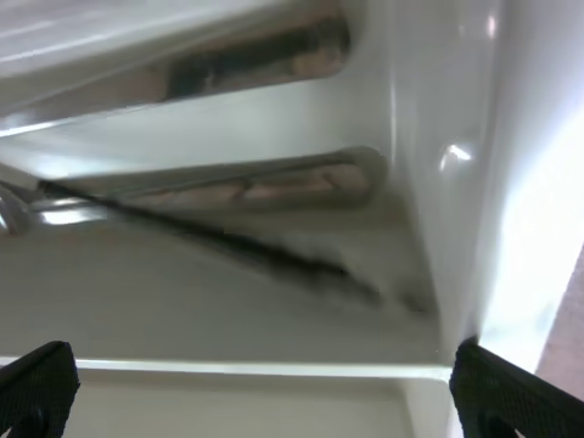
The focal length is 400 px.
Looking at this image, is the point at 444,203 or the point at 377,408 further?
the point at 377,408

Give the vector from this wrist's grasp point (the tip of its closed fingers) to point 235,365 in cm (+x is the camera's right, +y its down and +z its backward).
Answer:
(-0.8, 0.6, -1.4)

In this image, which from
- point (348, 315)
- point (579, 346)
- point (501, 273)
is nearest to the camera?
point (501, 273)

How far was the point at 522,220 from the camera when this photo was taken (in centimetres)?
7.3

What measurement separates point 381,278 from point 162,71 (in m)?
0.085

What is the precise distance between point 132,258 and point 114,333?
27 millimetres

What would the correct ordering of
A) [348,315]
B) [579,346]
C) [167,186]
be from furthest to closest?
[579,346] > [167,186] > [348,315]

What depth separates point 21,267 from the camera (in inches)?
5.66

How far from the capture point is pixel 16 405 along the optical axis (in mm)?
70

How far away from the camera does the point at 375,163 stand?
12.0 cm

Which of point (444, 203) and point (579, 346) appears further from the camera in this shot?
point (579, 346)

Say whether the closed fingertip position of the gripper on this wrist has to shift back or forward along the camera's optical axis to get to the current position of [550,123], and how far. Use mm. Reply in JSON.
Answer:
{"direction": "back", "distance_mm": 32}

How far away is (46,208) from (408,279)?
5.14 inches

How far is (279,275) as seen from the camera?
121 mm

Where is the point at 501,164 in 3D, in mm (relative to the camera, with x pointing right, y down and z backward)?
(35, -9, -69)

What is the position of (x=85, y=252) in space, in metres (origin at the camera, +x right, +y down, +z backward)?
(-0.077, 0.013, -0.142)

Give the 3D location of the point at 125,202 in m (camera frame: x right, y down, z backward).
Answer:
(-0.060, -0.006, -0.138)

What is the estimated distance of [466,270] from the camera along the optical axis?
8.8cm

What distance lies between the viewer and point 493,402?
82 millimetres

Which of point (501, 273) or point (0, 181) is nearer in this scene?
point (501, 273)

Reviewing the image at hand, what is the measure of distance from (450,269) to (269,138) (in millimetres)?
61

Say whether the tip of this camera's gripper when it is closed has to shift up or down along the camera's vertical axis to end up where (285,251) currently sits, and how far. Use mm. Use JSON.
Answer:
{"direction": "up", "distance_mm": 24}

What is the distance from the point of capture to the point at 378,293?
11.1 cm

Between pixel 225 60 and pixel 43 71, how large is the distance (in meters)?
0.056

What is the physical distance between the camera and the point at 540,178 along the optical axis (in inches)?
2.67

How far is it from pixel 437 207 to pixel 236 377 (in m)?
0.146

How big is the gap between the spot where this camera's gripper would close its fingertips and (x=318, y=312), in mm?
25
